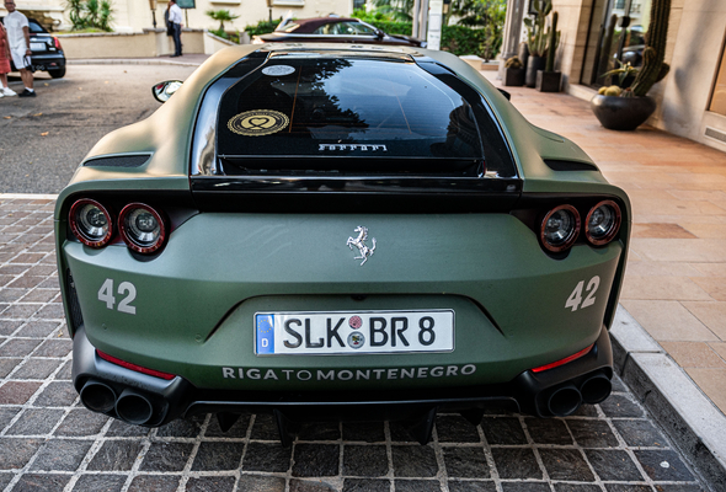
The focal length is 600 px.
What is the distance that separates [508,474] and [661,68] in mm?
9030

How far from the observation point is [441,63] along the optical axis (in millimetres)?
2866

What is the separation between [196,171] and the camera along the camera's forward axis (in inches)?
73.3

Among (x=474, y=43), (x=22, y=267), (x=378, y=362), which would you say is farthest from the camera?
(x=474, y=43)

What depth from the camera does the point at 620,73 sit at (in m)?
10.4

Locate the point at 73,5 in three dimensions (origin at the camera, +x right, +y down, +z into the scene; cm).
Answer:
(-1629, -1352, 3335)

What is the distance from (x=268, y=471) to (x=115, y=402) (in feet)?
2.10

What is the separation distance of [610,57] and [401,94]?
12.4m

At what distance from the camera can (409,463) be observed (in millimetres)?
2345

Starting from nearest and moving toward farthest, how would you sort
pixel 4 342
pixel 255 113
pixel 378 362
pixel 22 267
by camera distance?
pixel 378 362
pixel 255 113
pixel 4 342
pixel 22 267

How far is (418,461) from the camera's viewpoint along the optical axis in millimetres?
2356

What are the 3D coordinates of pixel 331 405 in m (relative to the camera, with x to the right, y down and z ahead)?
(-0.10, 0.51, 1.92)

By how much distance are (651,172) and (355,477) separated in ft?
20.3

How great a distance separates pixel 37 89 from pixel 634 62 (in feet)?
43.1

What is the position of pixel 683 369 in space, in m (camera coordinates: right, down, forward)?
(1.56, 0.60, 2.96)

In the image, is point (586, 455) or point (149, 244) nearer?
point (149, 244)

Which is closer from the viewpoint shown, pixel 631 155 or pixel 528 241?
pixel 528 241

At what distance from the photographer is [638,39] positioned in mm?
11984

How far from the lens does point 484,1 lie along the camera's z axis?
95.7ft

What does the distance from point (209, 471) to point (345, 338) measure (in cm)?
87

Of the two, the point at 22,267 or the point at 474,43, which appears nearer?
the point at 22,267

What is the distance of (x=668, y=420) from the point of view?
103 inches

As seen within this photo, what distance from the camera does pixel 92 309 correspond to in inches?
77.4
